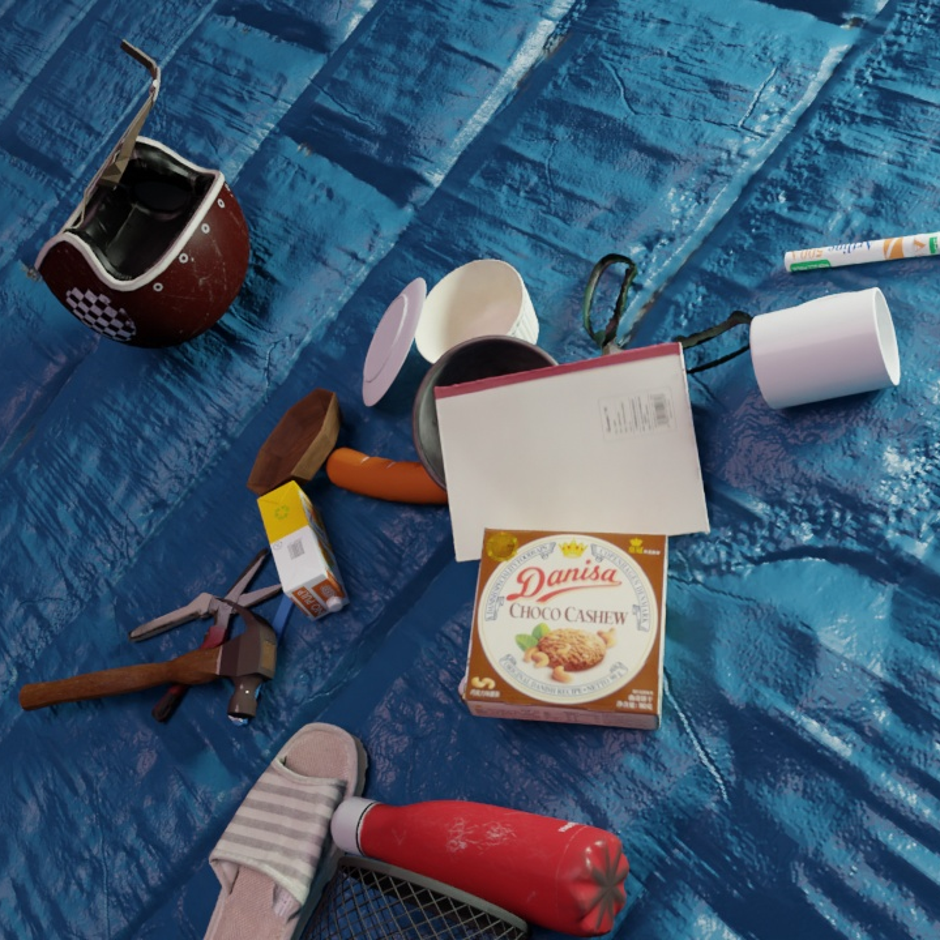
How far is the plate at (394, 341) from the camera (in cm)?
116.8
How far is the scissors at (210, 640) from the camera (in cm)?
118.8
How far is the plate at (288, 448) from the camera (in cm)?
118.8
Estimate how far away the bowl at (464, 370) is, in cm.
103.3
